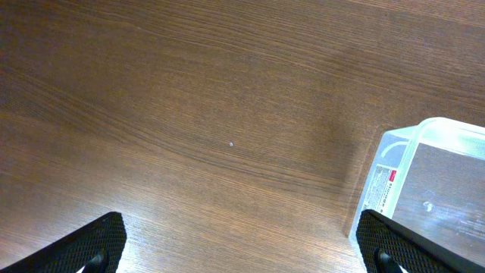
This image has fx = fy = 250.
How far does the hand need to go straight ahead to be even with the container at (425, 186) (cm)? Tell me briefly.
About 19.3 centimetres, forward only.
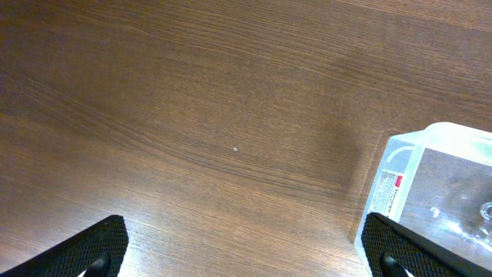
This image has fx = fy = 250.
How far does the hand need to go straight ahead to be even with the container at (431, 192) (cm)? Tell me briefly.
About 19.0 centimetres, forward only.
